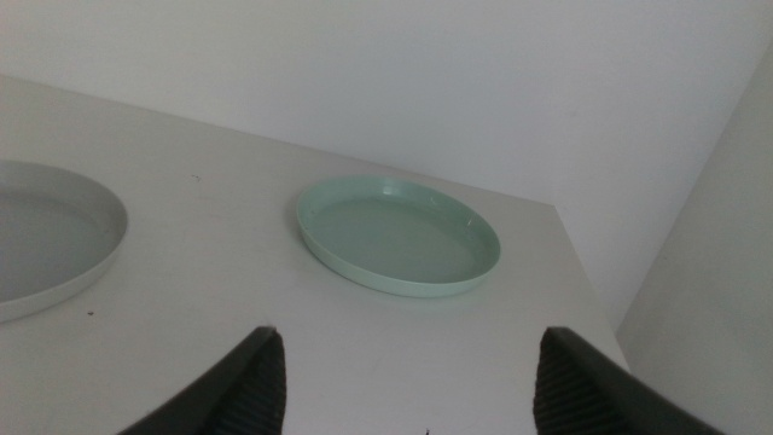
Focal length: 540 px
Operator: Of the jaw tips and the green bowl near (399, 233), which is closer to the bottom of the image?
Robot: The jaw tips.
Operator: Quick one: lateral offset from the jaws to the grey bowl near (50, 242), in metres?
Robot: Left by 0.24 metres.
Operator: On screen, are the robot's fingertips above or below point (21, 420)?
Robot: Above.
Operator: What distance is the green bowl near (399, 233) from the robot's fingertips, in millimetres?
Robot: Approximately 395 millimetres.
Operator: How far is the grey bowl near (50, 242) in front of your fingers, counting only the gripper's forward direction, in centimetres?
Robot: Approximately 25 centimetres.
